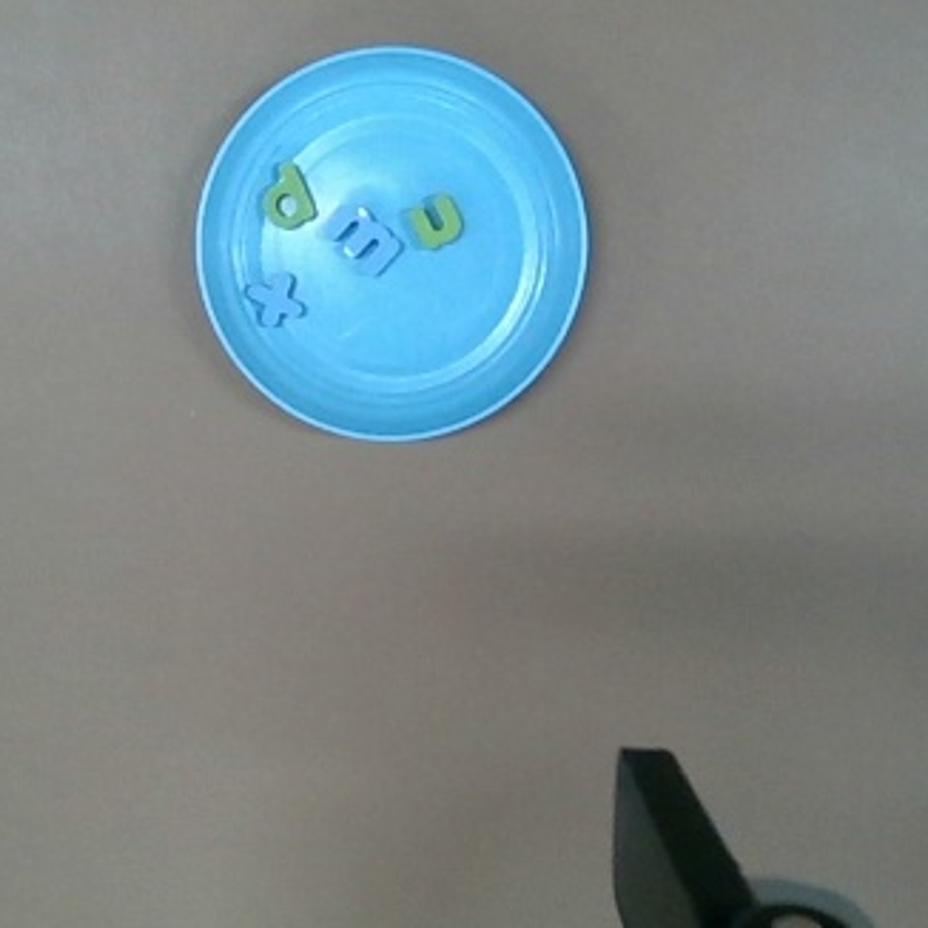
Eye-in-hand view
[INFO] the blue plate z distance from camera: 0.581 m
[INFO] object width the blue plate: 0.199 m
